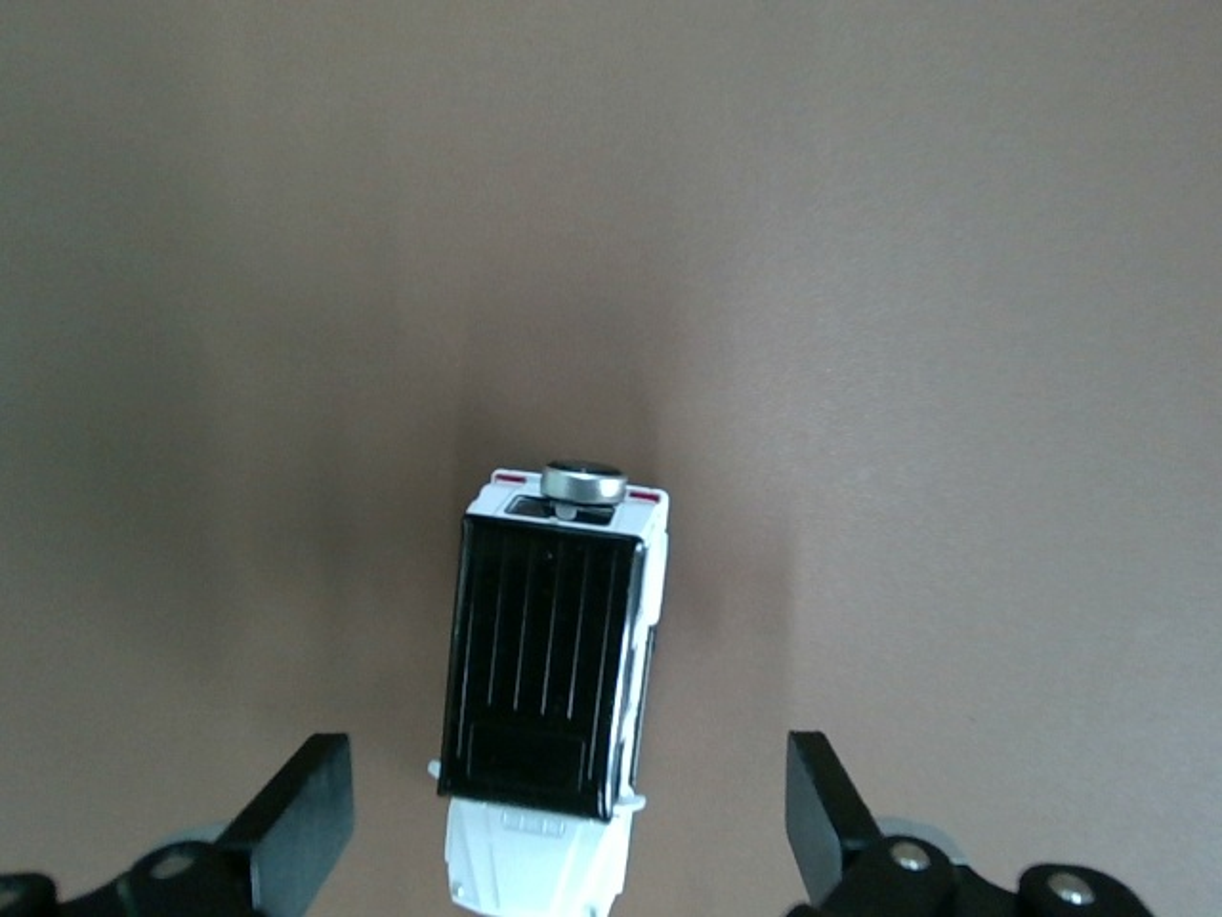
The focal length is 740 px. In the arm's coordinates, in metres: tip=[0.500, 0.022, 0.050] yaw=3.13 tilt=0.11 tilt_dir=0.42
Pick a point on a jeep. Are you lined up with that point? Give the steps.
Jeep: at (554, 700)
Spot straight below the gripper: (575, 731)
Offset right in the picture ≈ -0.004 m
Offset up in the picture ≈ 0.008 m
Picture right, in the arm's axes = (cos(yaw), sin(yaw)) = (cos(3.13), sin(3.13)) = (-1.000, 0.012)
Picture up, in the arm's axes = (-sin(yaw), cos(yaw)) = (-0.012, -1.000)
Move = offset right × picture right + offset up × picture up = -0.004 × (-1.000, 0.012) + 0.008 × (-0.012, -1.000) = (0.004, -0.008) m
New position = tip + move = (0.500, 0.022) + (0.004, -0.008) = (0.504, 0.014) m
Length of the move = √(0.004² + (-0.008)²) = 0.009 m
Lined up (within 0.02 m)? 0.009 < 0.02, so yes
